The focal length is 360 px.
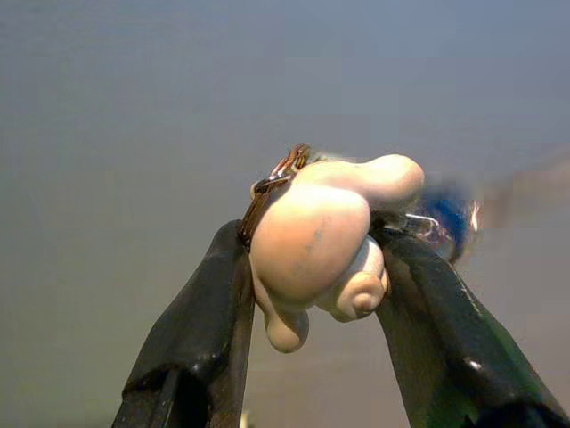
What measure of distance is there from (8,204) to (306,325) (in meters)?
0.23

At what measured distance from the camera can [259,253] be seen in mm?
81

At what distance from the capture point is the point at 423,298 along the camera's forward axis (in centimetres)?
6.8

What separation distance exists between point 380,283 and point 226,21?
164 millimetres

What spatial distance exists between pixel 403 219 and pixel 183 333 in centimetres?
6.0

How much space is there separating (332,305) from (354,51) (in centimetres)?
15.7

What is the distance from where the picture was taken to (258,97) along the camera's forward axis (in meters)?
0.20

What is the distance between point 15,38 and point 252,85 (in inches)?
4.84

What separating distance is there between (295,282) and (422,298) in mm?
26

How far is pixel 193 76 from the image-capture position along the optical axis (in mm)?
198

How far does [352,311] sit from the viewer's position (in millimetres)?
82

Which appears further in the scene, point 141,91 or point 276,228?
point 141,91

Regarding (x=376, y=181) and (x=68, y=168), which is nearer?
(x=376, y=181)

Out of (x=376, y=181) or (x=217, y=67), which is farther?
(x=217, y=67)

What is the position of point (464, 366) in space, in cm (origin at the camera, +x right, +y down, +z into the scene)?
(2.8, 2.4, 5.7)

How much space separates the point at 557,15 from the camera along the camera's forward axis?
191mm

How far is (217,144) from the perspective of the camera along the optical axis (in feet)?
0.71

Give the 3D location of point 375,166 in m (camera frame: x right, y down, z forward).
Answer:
(0.021, -0.011, 0.086)

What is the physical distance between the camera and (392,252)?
0.08 m

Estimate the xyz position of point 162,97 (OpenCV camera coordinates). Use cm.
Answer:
(-7.0, -6.5, 20.3)

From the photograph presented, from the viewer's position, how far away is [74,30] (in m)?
0.19
